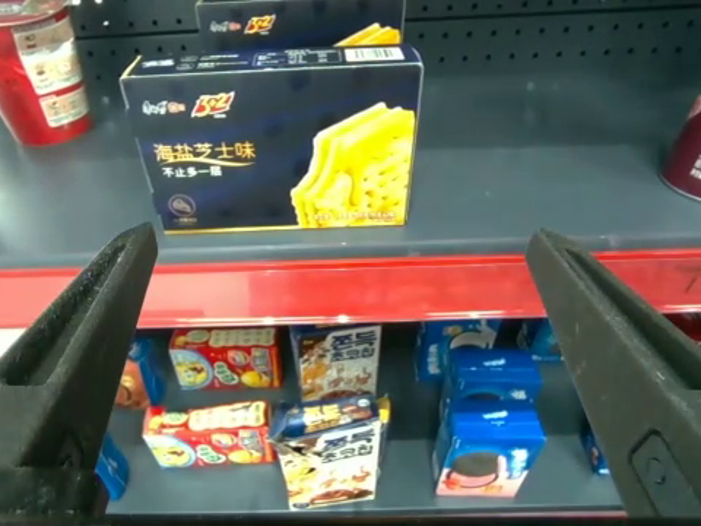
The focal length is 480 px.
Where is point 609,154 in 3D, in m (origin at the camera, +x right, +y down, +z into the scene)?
(0.199, -0.084, 0.395)

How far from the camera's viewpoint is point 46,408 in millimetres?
67

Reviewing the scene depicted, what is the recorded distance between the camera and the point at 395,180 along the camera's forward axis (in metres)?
0.29

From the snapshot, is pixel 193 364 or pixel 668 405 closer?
pixel 668 405

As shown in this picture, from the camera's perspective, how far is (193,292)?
0.30 metres

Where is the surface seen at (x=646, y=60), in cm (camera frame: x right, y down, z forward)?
(30.0, -20.7, 52.7)

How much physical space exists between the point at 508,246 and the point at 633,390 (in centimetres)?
22.6

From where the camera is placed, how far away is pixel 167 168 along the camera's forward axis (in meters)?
0.28

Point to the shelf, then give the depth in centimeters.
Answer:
(538,197), 34.6 centimeters

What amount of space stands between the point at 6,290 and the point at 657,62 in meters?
0.63

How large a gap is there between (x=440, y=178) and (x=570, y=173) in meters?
0.10

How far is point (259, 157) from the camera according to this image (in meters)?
0.28

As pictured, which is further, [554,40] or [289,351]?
[289,351]

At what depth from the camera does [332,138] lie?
270 millimetres

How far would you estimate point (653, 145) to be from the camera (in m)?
0.41

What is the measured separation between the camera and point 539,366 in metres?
0.73

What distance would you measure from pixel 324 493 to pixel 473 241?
377mm

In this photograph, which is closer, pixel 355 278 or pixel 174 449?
pixel 355 278

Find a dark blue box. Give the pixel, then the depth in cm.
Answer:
[273, 139], 26.9 cm
